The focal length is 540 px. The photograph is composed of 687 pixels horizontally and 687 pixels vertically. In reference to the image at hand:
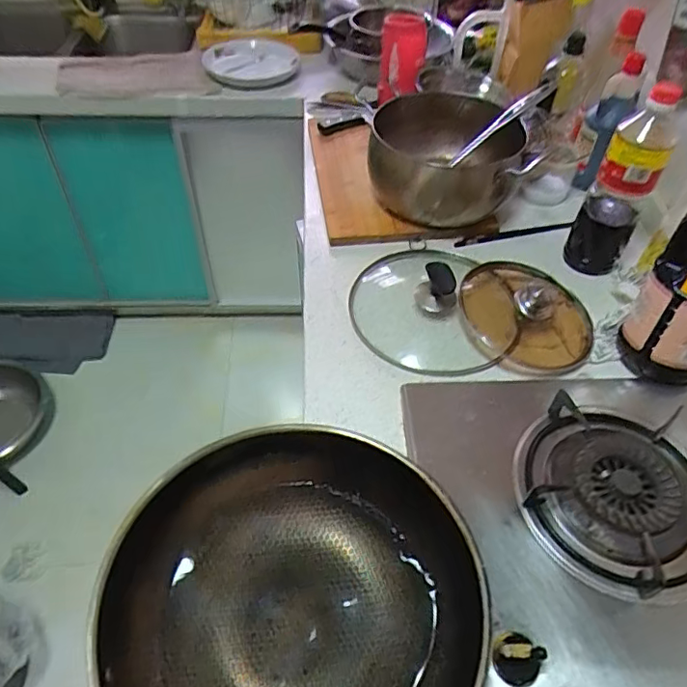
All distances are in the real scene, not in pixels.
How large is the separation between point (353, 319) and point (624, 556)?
0.44 m

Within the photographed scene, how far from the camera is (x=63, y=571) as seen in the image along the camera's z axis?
1.25 m

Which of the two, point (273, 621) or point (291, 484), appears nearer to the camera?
point (273, 621)

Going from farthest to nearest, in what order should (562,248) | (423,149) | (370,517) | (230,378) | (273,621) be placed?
(230,378)
(423,149)
(562,248)
(370,517)
(273,621)

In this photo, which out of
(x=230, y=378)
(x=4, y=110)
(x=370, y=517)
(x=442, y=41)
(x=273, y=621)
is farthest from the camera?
(x=230, y=378)

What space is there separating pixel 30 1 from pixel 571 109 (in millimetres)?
1289

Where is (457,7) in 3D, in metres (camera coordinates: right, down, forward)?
(0.333, -0.980, 1.587)

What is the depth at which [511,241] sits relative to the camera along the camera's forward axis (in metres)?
0.90

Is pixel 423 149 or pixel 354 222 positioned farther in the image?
pixel 423 149

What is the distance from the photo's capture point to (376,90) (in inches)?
47.49

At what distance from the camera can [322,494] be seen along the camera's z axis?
0.56m

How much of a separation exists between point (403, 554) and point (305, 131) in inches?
42.27

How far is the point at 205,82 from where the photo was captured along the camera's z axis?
4.148ft

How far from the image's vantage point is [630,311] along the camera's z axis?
726 millimetres

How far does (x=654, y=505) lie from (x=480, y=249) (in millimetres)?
471

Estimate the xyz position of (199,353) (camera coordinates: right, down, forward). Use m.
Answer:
(-0.465, 0.033, 1.758)

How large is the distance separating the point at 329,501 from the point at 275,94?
1079 mm

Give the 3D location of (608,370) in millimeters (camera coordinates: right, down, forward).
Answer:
(350, 35, 719)

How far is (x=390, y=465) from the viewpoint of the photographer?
54.5 centimetres

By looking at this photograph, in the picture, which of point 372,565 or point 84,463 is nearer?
point 372,565

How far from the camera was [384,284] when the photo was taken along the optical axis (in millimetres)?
856

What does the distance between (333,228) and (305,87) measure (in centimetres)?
74.6

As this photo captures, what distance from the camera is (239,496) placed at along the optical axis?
21.85 inches
